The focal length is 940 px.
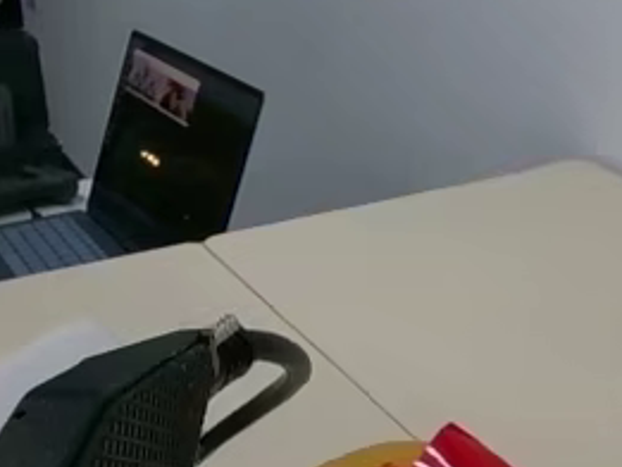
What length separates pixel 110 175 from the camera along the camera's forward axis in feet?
3.25

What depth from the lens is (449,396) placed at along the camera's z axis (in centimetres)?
49.8

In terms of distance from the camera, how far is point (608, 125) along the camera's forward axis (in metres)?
0.81

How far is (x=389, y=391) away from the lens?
504 millimetres

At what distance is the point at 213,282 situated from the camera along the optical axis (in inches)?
24.73

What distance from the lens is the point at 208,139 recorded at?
892 mm

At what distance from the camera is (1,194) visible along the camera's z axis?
3.390 ft
